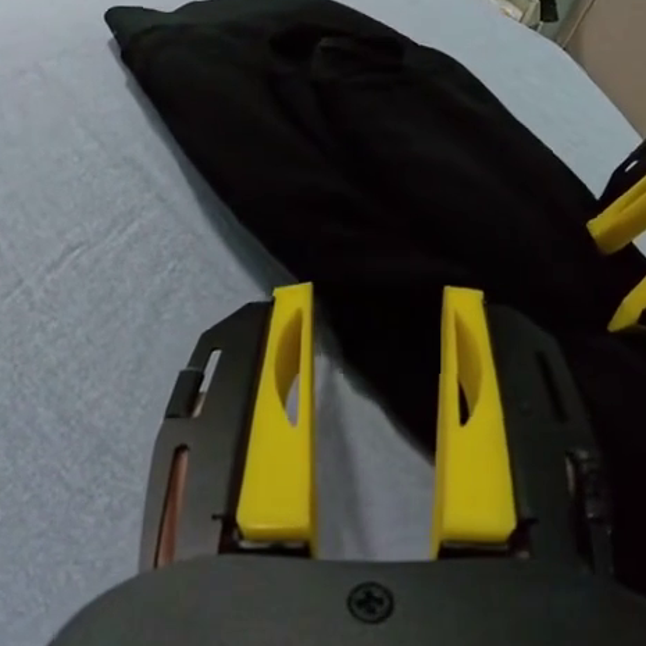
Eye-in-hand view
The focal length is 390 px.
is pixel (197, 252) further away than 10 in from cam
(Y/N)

N

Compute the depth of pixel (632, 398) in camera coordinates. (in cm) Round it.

Somewhere near 14 cm.

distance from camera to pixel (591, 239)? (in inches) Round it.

Depth: 7 in.

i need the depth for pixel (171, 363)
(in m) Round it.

I'd say 0.17 m.

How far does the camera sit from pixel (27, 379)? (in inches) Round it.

I'd estimate 6 in.

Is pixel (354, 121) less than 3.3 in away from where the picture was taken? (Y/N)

N

